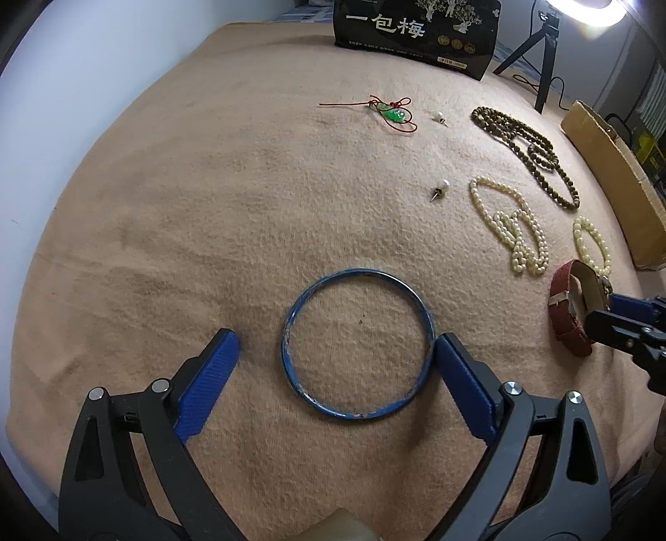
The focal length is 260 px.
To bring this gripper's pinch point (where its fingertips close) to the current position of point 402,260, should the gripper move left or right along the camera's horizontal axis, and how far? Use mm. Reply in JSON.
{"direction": "right", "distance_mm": 35}

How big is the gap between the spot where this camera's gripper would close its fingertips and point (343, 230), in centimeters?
5.2

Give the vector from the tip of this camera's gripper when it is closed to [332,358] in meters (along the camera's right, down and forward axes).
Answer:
(0.000, 0.006, -0.026)

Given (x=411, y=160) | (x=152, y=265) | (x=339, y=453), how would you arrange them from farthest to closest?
(x=411, y=160) → (x=152, y=265) → (x=339, y=453)

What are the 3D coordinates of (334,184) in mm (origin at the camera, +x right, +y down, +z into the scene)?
(0, -45, 144)

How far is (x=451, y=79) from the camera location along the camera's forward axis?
0.806ft

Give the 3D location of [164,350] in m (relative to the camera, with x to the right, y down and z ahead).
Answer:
(-0.082, 0.042, 0.100)

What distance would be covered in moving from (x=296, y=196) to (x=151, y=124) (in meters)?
0.190

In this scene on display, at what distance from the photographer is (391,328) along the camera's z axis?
0.365 ft

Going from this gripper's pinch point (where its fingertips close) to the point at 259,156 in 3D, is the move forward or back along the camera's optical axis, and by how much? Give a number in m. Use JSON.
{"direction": "forward", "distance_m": 0.022}

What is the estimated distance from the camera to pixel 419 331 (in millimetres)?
111

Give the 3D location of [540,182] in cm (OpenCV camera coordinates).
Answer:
(18.2, -7.1, 16.2)

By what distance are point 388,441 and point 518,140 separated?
0.929ft

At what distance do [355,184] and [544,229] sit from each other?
143mm

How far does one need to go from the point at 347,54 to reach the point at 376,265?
306 millimetres

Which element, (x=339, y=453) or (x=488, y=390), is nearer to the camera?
(x=488, y=390)

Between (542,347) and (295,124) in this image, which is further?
(295,124)

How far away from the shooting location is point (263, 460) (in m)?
0.082

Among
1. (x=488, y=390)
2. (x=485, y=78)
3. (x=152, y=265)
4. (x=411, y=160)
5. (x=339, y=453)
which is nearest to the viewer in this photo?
(x=488, y=390)

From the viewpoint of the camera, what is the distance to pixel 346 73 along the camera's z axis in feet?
0.725

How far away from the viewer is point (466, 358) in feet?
0.275

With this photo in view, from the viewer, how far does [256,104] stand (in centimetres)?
18.3

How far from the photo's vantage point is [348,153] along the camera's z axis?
0.156 metres

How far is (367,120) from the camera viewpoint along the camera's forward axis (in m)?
0.176

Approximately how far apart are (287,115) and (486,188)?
15.8cm

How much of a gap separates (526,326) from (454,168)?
11.5 cm

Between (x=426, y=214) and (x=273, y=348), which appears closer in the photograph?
(x=273, y=348)
